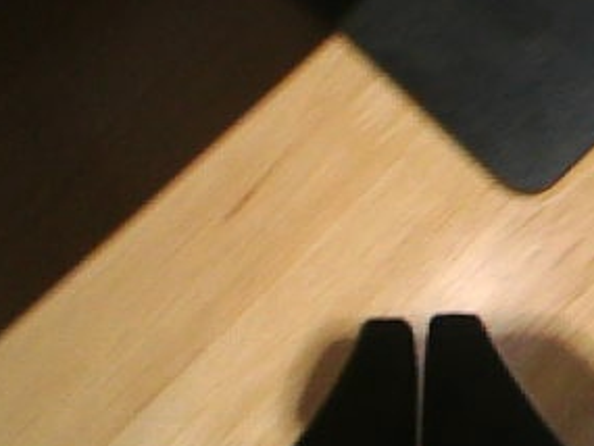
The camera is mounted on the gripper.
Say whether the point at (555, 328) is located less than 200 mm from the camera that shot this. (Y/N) N
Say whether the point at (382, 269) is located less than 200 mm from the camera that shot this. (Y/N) N
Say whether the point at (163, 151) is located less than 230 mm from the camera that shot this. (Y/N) N
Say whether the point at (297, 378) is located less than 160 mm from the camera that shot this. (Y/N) N
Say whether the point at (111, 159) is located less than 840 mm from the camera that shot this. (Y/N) Y
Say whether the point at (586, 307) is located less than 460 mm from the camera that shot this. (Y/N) Y
